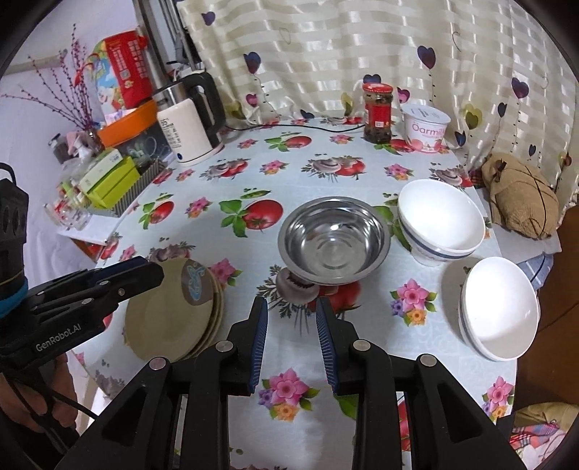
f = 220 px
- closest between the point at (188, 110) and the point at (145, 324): point at (145, 324)
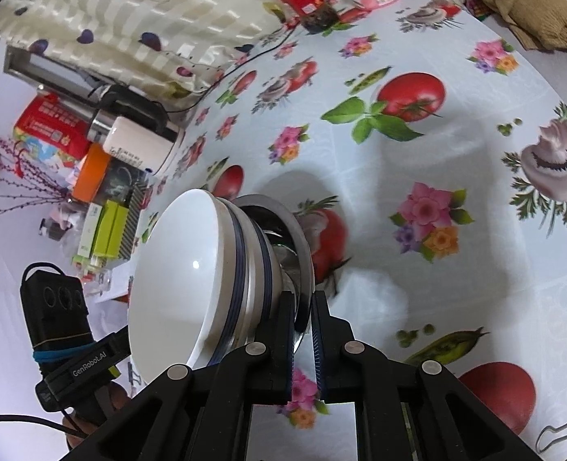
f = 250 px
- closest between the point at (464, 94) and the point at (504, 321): point at (504, 321)
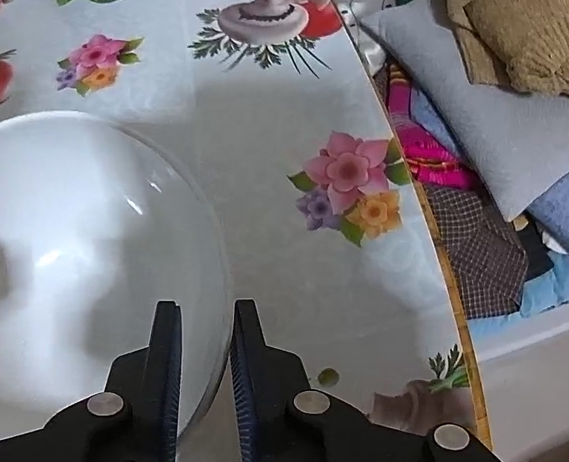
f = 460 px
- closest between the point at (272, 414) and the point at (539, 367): point at (272, 414)
